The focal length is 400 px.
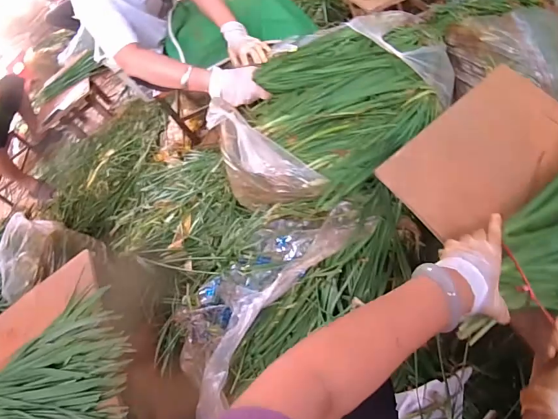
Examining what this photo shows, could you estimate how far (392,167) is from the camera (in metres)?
0.66

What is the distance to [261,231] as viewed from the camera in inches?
38.84

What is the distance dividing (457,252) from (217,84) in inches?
23.36

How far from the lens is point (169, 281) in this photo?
44.46 inches

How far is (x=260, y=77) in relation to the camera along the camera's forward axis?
2.861 feet

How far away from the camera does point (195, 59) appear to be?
3.660ft

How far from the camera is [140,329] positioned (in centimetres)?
111.0

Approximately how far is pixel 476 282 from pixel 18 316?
0.94 meters

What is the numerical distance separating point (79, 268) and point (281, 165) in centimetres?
48.6

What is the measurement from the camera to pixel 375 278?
2.444 ft

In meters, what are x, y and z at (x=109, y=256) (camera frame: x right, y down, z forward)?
(-0.586, 0.160, 1.291)

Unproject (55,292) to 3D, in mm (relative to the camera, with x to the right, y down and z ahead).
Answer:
(-494, 182, 770)

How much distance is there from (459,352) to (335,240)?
14.06 inches

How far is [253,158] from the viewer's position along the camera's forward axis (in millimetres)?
785

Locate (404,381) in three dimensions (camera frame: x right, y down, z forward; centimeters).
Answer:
(25.3, 31.0, 68.0)

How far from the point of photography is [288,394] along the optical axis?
0.924 feet
